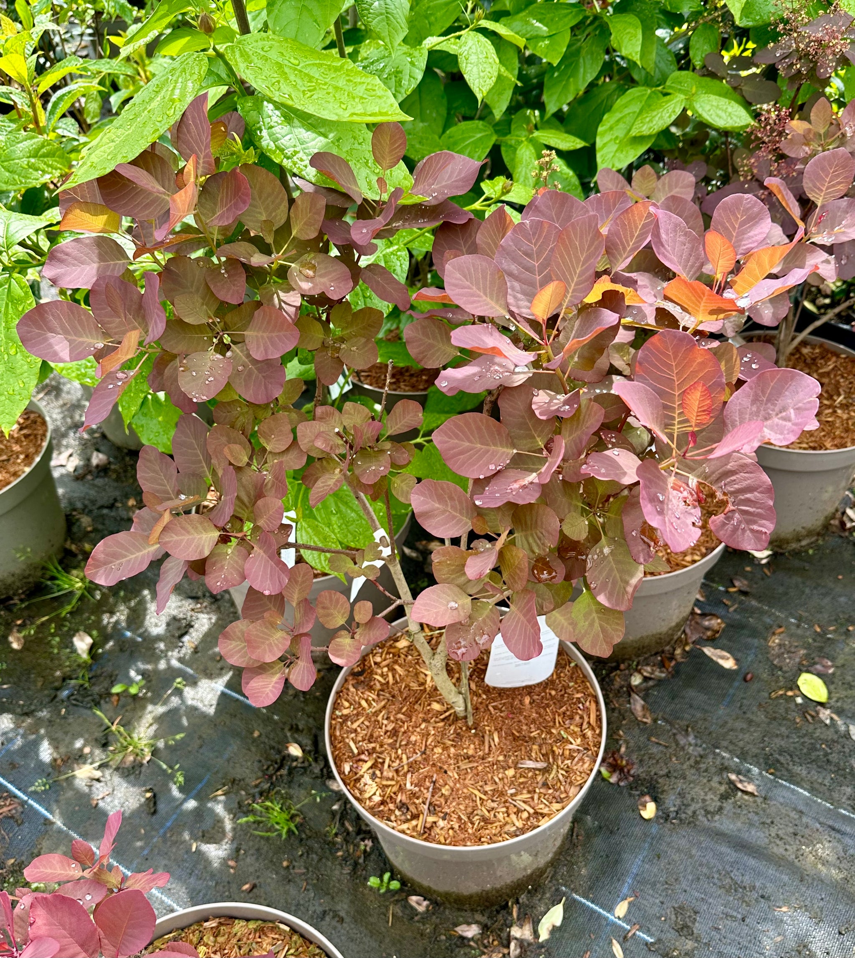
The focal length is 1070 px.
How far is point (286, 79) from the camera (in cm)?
75.0
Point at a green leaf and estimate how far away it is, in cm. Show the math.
Position in the image: (312, 79)
Opposite edges: (227, 49), (409, 118)
Apparent span = sqrt((409 - 227)^2 + (118 - 49)^2) = 195 px
Real span: about 13.7 cm
Distance from the camera = focal length * real span / apparent span = 1070 * 13.7 / 195 = 75.2 cm
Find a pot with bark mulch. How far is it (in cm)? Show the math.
Position in the image: (463, 769)
Opposite edges: (325, 733), (582, 798)
Apparent span = sqrt((582 - 325)^2 + (798 - 733)^2) = 265 px
Real span: about 27.9 cm
Distance from the camera = focal length * real span / apparent span = 1070 * 27.9 / 265 = 112.7 cm
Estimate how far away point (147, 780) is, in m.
1.337
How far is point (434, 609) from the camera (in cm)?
80.0
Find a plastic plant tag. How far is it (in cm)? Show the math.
Position in the image: (517, 668)
Opposite edges: (484, 680), (557, 644)
Apparent span = sqrt((557 - 484)^2 + (680 - 644)^2) = 81 px
Real span: about 8.6 cm
Distance from the camera = focal length * real span / apparent span = 1070 * 8.6 / 81 = 113.6 cm
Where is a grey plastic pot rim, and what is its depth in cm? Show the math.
Position in the image: (493, 845)
Opposite edges: (343, 791), (602, 759)
Apparent span = sqrt((602 - 343)^2 + (791 - 759)^2) = 261 px
Real span: about 25.8 cm
Distance from the camera = focal length * real span / apparent span = 1070 * 25.8 / 261 = 105.8 cm
